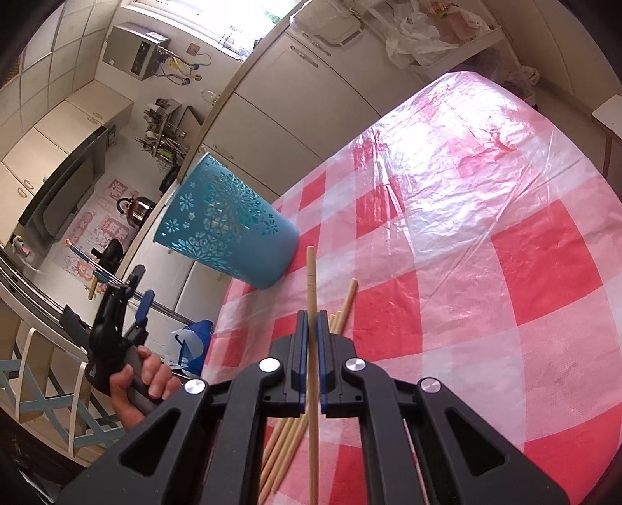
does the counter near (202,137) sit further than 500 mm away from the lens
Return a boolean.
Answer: true
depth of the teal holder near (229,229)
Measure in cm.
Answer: 24.4
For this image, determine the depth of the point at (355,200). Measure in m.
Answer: 0.250
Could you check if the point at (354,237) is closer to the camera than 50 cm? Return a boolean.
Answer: true
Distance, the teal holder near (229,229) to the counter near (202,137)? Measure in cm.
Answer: 114.3
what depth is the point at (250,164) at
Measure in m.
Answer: 1.188
